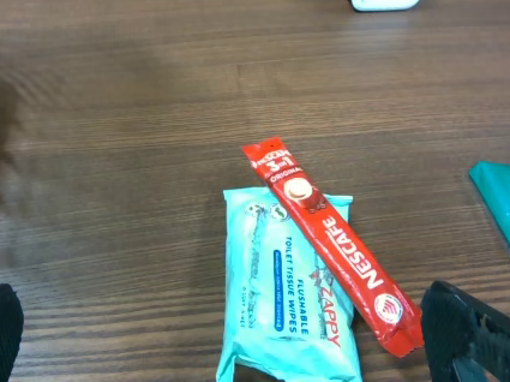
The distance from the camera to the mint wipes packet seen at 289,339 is 0.188 meters.
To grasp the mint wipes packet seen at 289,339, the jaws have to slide right.
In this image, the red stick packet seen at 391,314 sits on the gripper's right.
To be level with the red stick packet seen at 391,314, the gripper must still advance 0.074 meters.
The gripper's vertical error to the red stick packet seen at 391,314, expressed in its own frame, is 0.082 meters down.
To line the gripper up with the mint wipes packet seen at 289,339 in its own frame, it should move 0.033 meters right and 0.086 meters down.
